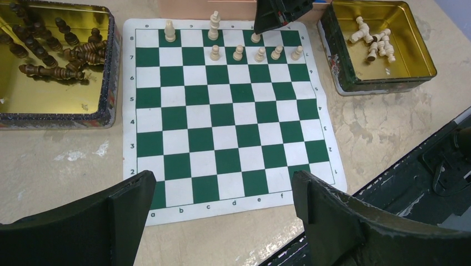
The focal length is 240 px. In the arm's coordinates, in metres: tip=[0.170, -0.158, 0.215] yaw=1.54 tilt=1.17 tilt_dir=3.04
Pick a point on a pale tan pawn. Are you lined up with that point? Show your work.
Pale tan pawn: pixel (277, 52)
Where the gripper would land if lowered vertically: (209, 199)
Error right in the image ≈ 0.106 m
Error up in the image ≈ 0.246 m
Image right, in the arm's axes = (cos(yaw), sin(yaw)) = (cos(1.54), sin(1.54)) = (0.031, 1.000)
Image up, in the arm's axes = (-sin(yaw), cos(yaw)) = (-1.000, 0.031)
Move = error right × image right + error up × image up = 0.106 × (0.031, 1.000) + 0.246 × (-1.000, 0.031) = (-0.243, 0.114) m
New position = tip + move = (0.170, -0.158) + (-0.243, 0.114) = (-0.073, -0.044) m
Distance to move = √((-0.243)² + 0.114²) = 0.268 m
Lined up (within 0.02 m)? 0.268 ≥ 0.02, so no
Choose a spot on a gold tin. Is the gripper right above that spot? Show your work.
Gold tin: pixel (334, 25)
Where the gripper would land if lowered vertically: (209, 199)
Error right in the image ≈ 0.207 m
Error up in the image ≈ 0.298 m
Image right, in the arm's axes = (cos(yaw), sin(yaw)) = (cos(1.54), sin(1.54)) = (0.031, 1.000)
Image up, in the arm's axes = (-sin(yaw), cos(yaw)) = (-1.000, 0.031)
Move = error right × image right + error up × image up = 0.207 × (0.031, 1.000) + 0.298 × (-1.000, 0.031) = (-0.292, 0.216) m
New position = tip + move = (0.170, -0.158) + (-0.292, 0.216) = (-0.122, 0.058) m
Distance to move = √((-0.292)² + 0.216²) = 0.363 m
Lined up (within 0.02 m)? 0.363 ≥ 0.02, so no
